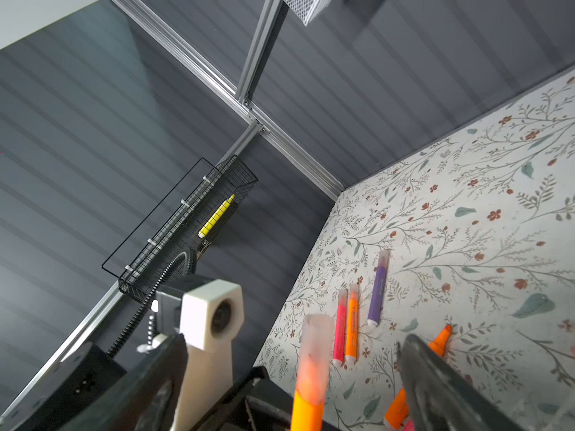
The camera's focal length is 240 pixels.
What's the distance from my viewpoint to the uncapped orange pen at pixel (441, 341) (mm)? about 261 millimeters
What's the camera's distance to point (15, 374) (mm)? about 506 millimeters
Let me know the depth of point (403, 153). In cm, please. about 65 centimeters
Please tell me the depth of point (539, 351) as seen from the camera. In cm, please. about 20 centimeters
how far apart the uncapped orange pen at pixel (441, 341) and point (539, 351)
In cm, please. about 8 centimeters
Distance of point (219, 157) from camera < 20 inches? no
